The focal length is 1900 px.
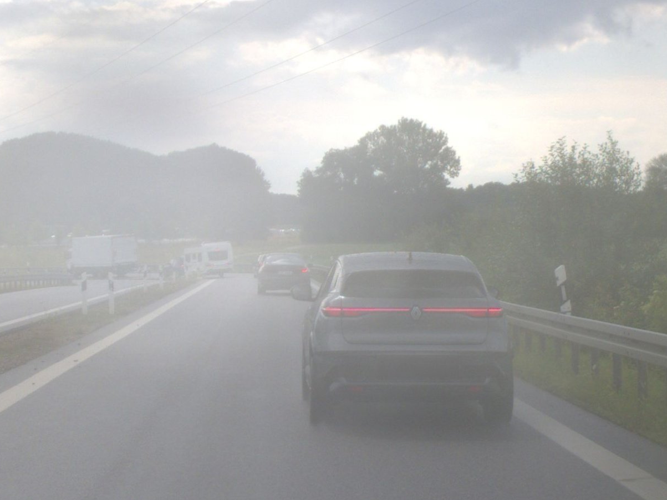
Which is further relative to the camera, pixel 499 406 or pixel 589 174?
pixel 589 174

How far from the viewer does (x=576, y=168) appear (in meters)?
38.6

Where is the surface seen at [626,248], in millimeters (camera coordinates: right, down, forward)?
(5703, -33, 37062)

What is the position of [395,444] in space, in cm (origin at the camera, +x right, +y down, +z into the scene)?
(50, 154, 1514)

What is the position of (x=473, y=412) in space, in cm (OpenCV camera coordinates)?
(112, 129, 1518)

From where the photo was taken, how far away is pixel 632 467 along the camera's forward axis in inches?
532

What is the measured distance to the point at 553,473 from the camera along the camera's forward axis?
1501cm

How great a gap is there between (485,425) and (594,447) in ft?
2.90

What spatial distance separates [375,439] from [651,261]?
24.1m

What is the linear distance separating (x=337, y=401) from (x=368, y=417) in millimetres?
281

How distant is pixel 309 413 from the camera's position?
15115 mm

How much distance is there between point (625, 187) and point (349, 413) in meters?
24.4

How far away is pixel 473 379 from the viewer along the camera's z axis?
596 inches

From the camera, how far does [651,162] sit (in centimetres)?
3937

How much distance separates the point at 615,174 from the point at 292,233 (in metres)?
25.5

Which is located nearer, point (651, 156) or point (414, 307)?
point (414, 307)

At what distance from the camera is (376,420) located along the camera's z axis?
15.1m

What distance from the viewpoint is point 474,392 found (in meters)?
15.2

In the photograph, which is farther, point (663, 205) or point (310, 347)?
point (663, 205)

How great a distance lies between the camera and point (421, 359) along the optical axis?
15203 mm

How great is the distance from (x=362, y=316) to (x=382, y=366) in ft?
1.44
